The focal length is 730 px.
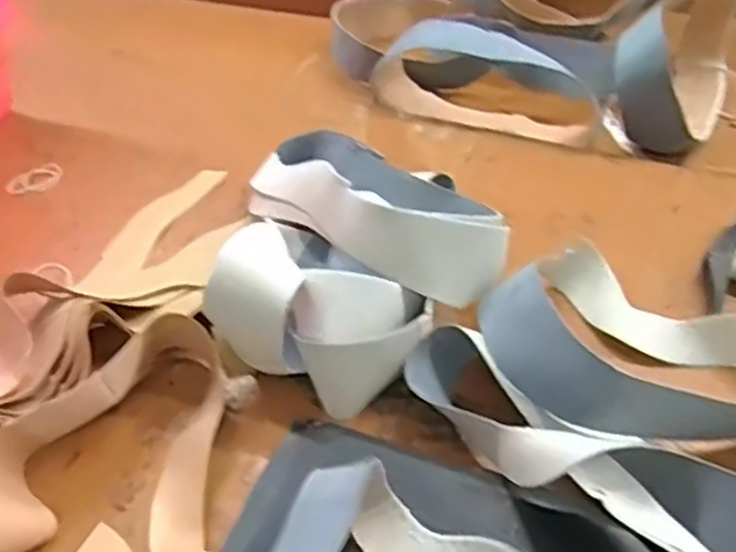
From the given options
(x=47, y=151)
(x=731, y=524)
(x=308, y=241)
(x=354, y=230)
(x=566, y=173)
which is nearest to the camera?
(x=731, y=524)

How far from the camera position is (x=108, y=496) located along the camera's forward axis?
462 millimetres

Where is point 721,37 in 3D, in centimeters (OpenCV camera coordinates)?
(37.9, -25.5, 78.3)

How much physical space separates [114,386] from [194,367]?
0.071 metres

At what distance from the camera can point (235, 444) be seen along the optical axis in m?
0.496

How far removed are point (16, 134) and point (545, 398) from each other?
60.6 cm

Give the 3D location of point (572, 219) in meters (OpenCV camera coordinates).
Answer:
(0.179, -0.050, 0.638)

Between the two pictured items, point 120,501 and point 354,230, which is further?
point 354,230

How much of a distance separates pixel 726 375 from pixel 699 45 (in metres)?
0.457

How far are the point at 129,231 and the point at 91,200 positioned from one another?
0.068 m

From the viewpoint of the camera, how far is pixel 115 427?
50.6 cm

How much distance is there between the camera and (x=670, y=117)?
2.237 feet

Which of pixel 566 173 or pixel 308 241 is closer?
pixel 308 241

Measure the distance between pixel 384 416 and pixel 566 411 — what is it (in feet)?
0.402

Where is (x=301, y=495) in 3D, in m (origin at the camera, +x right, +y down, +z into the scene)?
(-0.035, 0.116, 0.388)

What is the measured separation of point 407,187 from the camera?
61.0 centimetres

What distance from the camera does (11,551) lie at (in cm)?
42.4

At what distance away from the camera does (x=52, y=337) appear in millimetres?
522

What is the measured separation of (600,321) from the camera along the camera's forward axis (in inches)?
21.29

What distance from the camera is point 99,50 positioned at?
0.894m

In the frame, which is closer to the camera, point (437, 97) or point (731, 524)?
point (731, 524)

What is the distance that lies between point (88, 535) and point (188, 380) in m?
0.125

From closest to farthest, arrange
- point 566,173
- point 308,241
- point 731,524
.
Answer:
point 731,524 → point 308,241 → point 566,173
